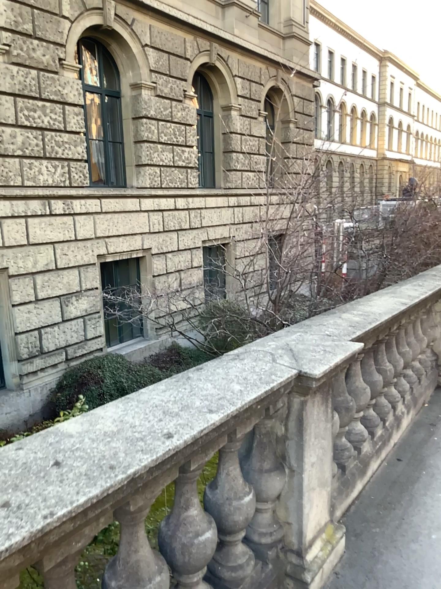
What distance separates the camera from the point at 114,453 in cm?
115

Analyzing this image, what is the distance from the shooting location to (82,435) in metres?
1.23

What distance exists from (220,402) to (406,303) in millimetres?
1892

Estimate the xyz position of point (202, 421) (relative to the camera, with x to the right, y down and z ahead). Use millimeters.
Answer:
(-48, 367, 1343)

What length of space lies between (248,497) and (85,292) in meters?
2.75

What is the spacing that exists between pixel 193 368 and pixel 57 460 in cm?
73

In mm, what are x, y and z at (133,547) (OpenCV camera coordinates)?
(-246, 739, 1386)

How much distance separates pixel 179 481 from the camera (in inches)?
60.0

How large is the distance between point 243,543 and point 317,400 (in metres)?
0.66

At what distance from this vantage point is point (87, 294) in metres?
4.24

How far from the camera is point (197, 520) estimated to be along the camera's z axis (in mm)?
1622

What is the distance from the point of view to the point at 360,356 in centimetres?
290

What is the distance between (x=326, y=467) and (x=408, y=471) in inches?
49.6

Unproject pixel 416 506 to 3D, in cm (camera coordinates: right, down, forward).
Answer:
(110, 122, 273)

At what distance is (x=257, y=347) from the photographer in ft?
6.77

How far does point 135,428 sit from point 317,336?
1194mm

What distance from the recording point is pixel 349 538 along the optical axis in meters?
2.43

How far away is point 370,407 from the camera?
3.10 metres
